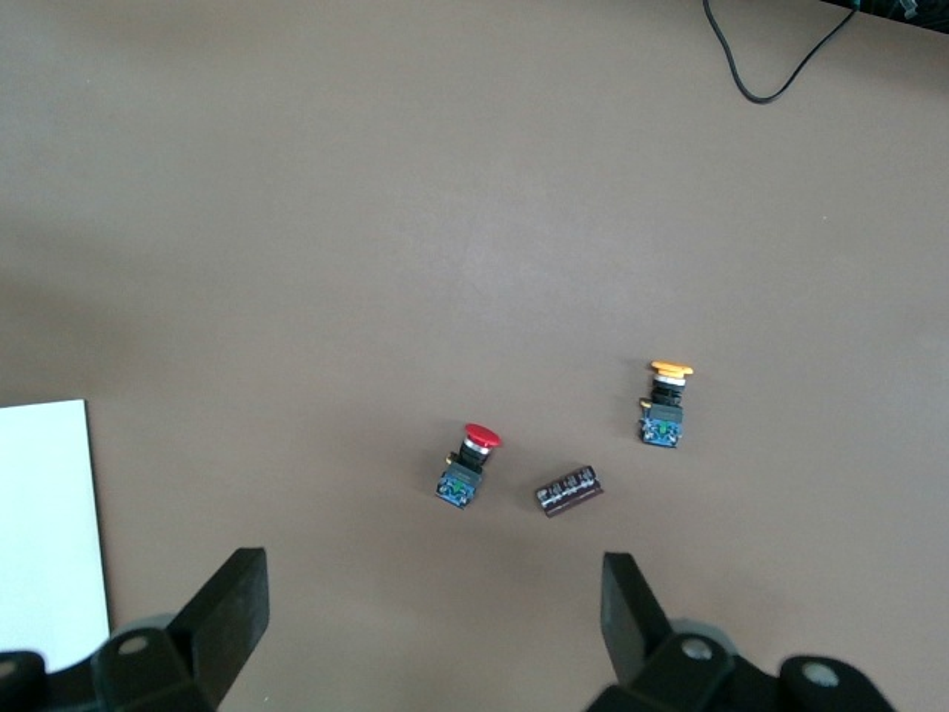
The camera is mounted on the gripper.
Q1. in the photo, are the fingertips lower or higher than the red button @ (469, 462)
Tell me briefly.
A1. In the photo, the fingertips appear lower than the red button @ (469, 462).

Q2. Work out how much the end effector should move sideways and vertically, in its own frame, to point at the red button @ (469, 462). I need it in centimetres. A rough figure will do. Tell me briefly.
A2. Go 1cm to the right and 9cm down.

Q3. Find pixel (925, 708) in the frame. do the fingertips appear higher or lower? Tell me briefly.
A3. In the frame, the fingertips appear higher than pixel (925, 708).

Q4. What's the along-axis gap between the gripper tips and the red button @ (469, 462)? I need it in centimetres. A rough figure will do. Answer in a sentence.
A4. The forward distance from the fingertips along the gripper's pointing direction to the red button @ (469, 462) is 40cm.

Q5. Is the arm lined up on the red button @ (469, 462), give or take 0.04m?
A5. no

